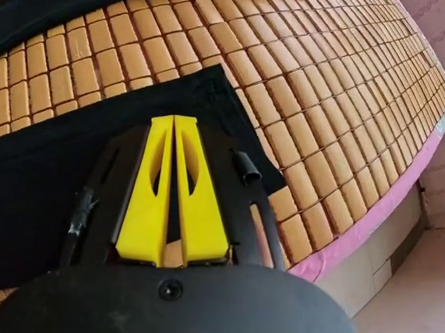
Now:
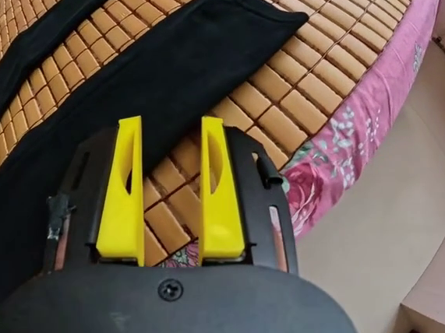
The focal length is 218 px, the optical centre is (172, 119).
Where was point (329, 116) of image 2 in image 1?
hidden
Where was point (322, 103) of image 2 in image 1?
hidden
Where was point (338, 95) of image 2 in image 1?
hidden
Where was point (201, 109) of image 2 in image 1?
hidden
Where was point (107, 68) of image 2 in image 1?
[32, 130]
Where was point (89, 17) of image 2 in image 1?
[45, 32]
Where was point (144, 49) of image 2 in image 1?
[79, 129]
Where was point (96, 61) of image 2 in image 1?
[27, 107]
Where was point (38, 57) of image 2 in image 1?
out of view
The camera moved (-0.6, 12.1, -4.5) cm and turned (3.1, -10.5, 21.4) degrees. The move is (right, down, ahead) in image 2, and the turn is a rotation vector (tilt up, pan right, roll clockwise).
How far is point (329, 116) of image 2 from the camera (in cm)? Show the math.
In image 1: hidden, so can't triangulate
Depth ≈ 16.7 cm
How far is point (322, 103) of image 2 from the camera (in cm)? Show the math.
In image 1: hidden, so can't triangulate
Depth ≈ 17.2 cm
